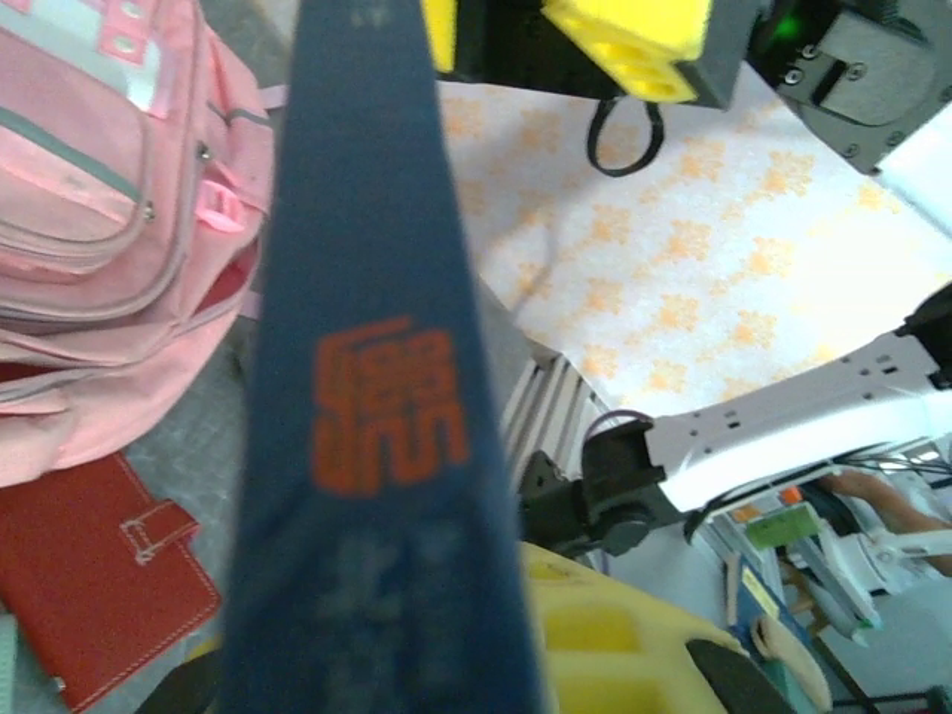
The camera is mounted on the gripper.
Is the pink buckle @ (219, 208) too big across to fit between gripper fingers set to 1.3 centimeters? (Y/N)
Y.
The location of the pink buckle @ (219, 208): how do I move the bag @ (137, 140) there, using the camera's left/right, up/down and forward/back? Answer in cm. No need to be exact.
2 centimeters right; 2 centimeters down; 6 centimeters forward.
